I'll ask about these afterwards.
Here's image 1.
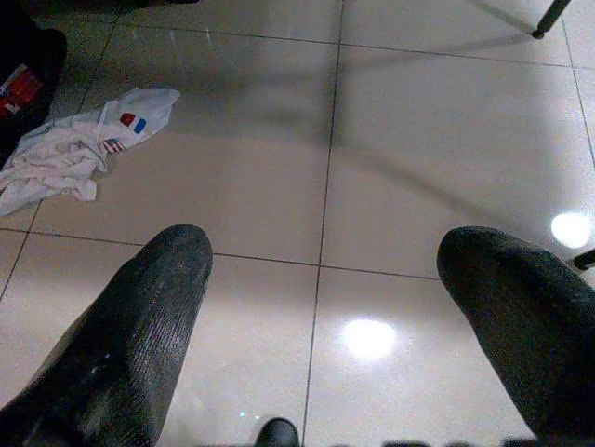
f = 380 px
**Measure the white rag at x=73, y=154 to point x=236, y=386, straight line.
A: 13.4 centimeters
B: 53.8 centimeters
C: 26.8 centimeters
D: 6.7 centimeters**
B: 53.8 centimeters

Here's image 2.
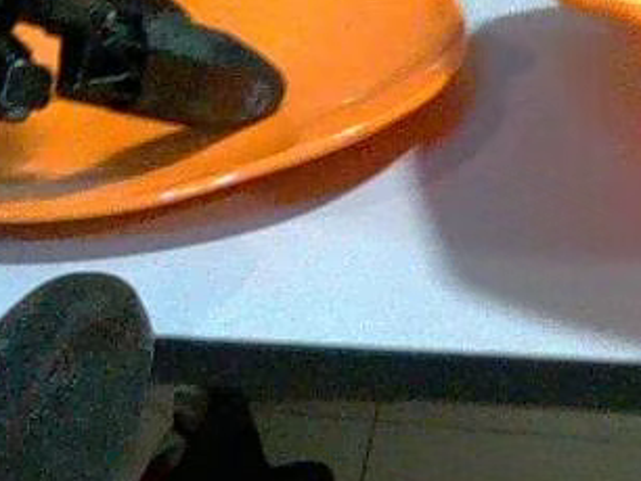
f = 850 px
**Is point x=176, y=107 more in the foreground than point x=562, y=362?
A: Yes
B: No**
B: No

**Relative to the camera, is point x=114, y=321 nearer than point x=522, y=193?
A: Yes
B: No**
A: Yes

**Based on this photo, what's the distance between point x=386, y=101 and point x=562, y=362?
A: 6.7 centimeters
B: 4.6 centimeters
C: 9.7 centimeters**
C: 9.7 centimeters

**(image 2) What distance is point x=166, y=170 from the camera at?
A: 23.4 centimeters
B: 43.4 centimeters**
A: 23.4 centimeters

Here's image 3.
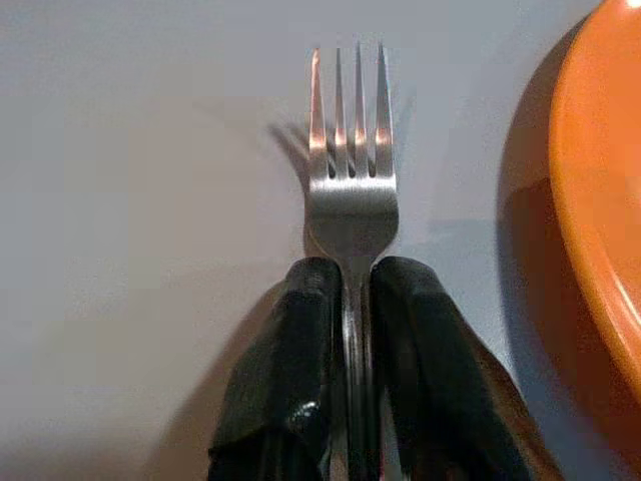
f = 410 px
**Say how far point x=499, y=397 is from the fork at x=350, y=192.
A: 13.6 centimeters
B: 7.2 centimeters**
B: 7.2 centimeters

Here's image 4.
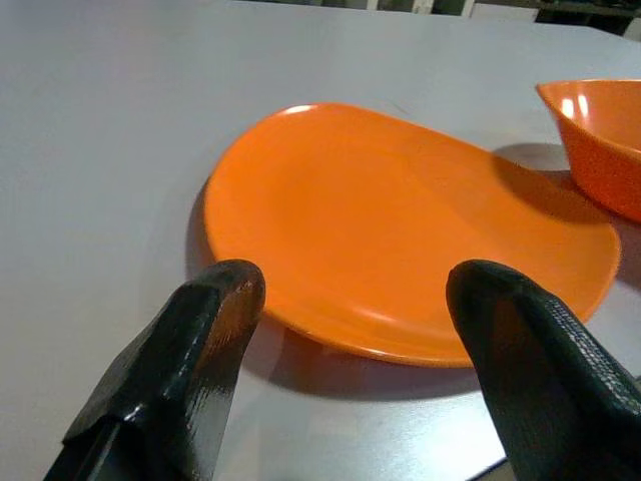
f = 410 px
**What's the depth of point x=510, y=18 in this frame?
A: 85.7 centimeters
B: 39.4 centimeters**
A: 85.7 centimeters

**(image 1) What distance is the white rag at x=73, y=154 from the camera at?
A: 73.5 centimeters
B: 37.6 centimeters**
A: 73.5 centimeters

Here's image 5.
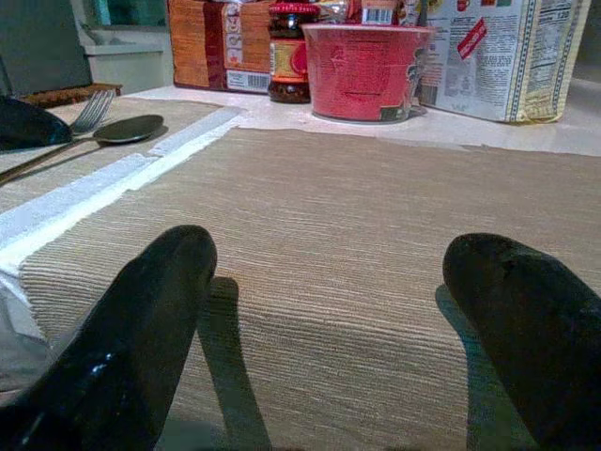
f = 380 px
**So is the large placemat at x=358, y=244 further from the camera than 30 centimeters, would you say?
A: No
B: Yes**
A: No

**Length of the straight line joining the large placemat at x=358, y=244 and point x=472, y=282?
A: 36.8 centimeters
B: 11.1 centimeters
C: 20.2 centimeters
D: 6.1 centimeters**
D: 6.1 centimeters

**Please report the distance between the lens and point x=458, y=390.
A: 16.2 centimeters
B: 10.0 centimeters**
B: 10.0 centimeters

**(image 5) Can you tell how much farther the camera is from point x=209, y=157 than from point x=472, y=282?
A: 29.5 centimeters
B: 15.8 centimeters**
B: 15.8 centimeters

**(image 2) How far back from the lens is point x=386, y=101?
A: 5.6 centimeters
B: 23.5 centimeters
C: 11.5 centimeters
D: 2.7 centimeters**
B: 23.5 centimeters

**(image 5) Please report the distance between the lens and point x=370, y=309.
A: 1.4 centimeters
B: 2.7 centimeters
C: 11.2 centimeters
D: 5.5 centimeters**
C: 11.2 centimeters

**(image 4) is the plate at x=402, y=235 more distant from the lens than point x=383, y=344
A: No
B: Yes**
B: Yes

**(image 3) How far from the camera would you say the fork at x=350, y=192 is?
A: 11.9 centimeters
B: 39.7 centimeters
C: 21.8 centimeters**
A: 11.9 centimeters

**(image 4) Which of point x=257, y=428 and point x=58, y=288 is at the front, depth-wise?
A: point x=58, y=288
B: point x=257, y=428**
B: point x=257, y=428

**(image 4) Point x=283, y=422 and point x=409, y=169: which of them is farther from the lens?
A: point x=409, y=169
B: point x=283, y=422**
A: point x=409, y=169

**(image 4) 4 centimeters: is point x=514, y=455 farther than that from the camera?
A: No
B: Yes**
B: Yes

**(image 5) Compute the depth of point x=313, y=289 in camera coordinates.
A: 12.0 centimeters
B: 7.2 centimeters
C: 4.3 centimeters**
A: 12.0 centimeters

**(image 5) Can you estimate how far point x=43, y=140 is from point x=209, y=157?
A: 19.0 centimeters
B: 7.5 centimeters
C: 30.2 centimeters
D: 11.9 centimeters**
D: 11.9 centimeters

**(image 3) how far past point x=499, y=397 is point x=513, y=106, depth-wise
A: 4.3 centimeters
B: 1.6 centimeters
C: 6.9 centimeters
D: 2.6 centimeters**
C: 6.9 centimeters

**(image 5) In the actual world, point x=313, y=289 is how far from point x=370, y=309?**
1.9 centimeters

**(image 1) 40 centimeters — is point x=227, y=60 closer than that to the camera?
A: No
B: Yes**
A: No

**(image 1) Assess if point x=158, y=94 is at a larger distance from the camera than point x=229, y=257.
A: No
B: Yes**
B: Yes

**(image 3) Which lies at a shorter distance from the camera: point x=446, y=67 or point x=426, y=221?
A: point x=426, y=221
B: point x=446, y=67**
A: point x=426, y=221

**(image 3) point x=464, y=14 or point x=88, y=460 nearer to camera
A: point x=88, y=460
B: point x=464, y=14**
A: point x=88, y=460

